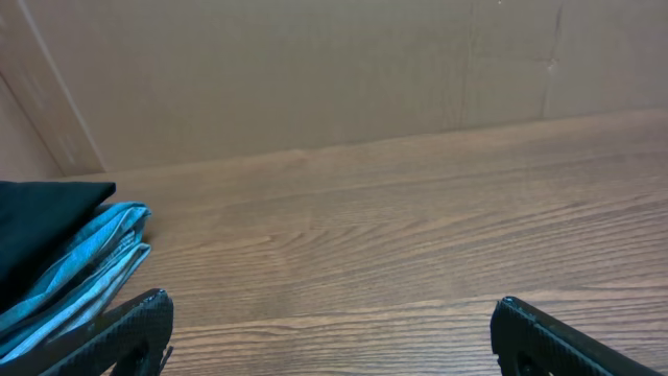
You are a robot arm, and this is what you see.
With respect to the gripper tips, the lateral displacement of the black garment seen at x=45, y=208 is 27.9 centimeters left.
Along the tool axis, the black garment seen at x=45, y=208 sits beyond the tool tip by 21.1 centimeters.
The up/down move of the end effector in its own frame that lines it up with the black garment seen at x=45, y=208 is 8.7 centimeters down.
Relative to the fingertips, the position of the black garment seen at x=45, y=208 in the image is higher.
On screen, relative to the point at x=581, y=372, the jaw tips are higher.
